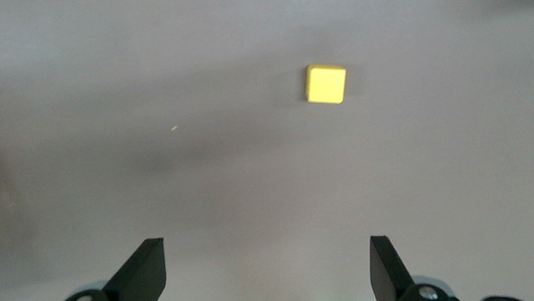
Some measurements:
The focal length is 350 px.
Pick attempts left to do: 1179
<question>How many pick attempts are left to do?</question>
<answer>There are 1179 pick attempts left to do.</answer>
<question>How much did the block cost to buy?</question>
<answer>The photo can't show what the block cost, so I can't tell.</answer>
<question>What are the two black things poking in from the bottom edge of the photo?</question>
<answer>Gripper fingers</answer>
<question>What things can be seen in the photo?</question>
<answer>A yellow block on a plain grey surface and two black gripper fingers.</answer>
<question>Please say whether the yellow block at (326, 85) lies to the right of the robot's hand.</question>
<answer>yes</answer>
<question>Quick one: depth of the yellow block at (326, 85)?</question>
<answer>509 millimeters</answer>
